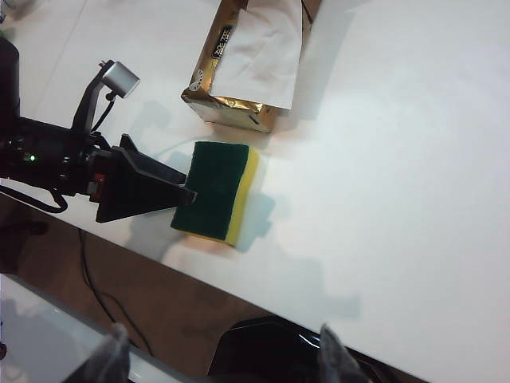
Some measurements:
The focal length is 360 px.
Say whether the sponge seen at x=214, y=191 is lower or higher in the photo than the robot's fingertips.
higher
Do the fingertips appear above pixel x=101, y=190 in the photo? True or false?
false
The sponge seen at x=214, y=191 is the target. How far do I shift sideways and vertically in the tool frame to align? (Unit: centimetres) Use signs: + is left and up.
[4.4, -11.9]
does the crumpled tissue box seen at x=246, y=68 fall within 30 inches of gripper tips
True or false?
true
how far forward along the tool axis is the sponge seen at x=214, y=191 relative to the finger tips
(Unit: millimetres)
261
